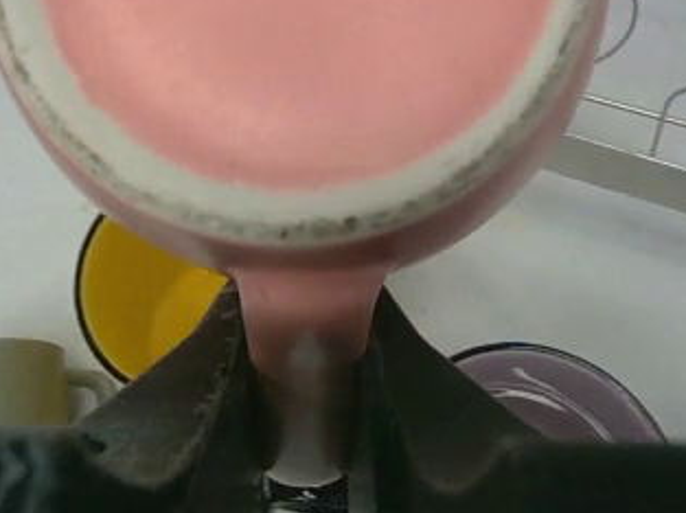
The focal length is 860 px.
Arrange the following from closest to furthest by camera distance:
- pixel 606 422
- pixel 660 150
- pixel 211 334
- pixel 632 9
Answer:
pixel 211 334, pixel 606 422, pixel 660 150, pixel 632 9

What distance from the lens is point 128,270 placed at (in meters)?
0.314

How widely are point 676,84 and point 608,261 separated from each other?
3.09 inches

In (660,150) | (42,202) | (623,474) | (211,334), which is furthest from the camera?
(42,202)

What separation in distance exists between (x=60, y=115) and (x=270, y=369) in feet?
0.152

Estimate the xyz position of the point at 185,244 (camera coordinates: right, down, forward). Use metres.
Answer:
(-0.015, -0.001, 0.083)

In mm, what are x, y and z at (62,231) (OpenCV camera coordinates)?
(-127, -12, 383)

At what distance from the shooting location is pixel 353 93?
0.077 metres

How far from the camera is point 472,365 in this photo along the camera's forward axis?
26.8 centimetres

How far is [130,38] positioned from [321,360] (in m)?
0.049

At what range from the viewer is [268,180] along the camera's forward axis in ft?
0.253

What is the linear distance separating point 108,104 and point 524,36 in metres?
0.038

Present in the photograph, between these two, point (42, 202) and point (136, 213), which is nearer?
point (136, 213)

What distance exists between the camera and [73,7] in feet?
0.250

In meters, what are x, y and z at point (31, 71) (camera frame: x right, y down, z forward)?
(-0.028, -0.017, 0.076)

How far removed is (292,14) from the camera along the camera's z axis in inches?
3.03

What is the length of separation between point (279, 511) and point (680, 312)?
0.181m

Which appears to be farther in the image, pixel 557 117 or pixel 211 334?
pixel 211 334

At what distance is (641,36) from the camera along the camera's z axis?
1.150ft

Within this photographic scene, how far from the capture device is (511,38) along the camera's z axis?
0.077 meters

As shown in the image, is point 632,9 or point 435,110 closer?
point 435,110

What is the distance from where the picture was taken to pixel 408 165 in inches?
3.05
